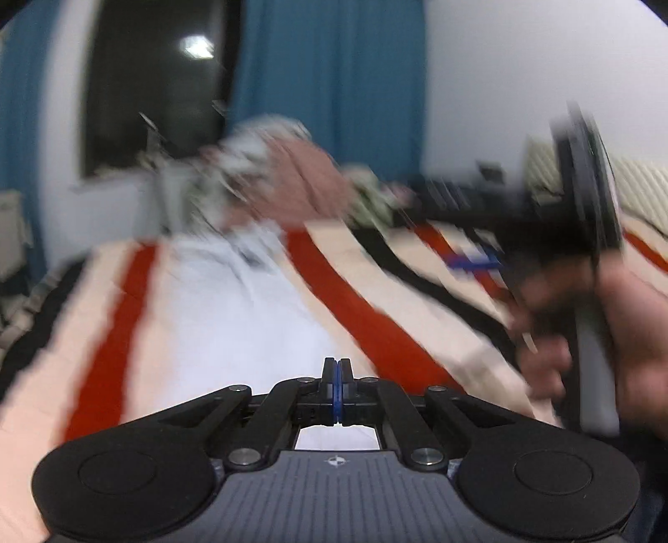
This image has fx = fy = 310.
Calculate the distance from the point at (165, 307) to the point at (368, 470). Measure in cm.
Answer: 49.2 centimetres
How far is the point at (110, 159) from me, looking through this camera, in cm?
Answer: 155.7 centimetres
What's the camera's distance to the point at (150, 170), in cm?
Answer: 141.9 centimetres
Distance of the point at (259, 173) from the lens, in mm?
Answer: 1357 millimetres
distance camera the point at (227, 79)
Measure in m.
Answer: 1.686 metres
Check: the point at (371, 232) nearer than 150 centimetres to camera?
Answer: yep
